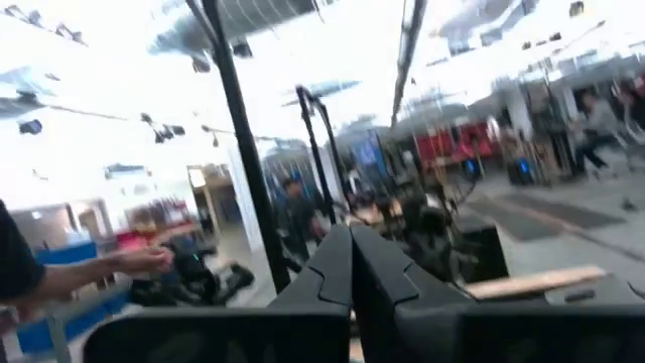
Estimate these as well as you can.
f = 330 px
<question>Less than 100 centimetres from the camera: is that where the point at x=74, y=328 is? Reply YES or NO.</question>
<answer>NO</answer>
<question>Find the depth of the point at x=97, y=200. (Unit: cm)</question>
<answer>Approx. 386.2 centimetres</answer>
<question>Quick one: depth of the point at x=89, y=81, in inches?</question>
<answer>Approx. 135.1 inches</answer>
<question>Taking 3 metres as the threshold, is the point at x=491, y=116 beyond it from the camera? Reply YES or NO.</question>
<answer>YES</answer>
